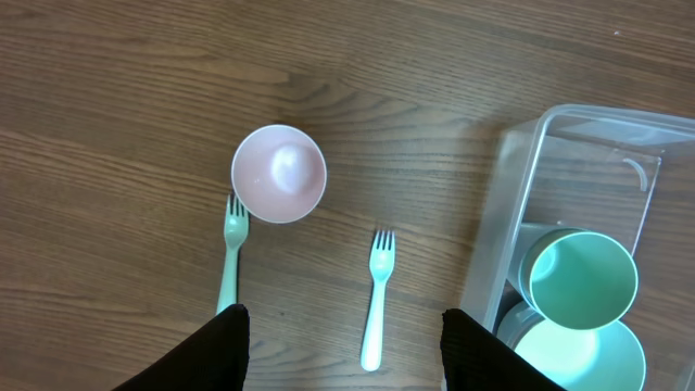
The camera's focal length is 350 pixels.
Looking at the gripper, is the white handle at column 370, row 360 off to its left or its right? Right.
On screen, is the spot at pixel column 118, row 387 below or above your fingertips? Below.
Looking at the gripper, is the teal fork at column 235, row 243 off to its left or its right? Left.
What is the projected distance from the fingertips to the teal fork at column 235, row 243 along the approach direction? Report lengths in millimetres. Around 236 millimeters.
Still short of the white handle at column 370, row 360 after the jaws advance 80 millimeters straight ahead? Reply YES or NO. YES.
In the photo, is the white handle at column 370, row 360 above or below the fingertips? Below.
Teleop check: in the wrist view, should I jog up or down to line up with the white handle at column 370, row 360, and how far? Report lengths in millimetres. 256 millimeters down.
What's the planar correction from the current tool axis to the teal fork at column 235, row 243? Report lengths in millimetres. 118 millimeters left, 133 millimeters down.
